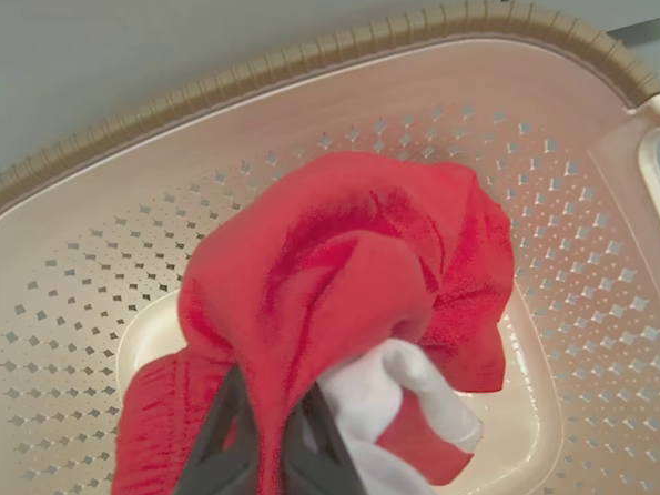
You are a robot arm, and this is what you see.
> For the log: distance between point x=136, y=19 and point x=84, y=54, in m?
0.029 meters
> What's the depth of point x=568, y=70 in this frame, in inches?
8.9 inches
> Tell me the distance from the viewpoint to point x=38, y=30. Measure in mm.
216 millimeters
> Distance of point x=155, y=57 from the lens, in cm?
24.4 centimeters
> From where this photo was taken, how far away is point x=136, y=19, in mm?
225 millimeters
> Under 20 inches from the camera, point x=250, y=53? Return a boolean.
true
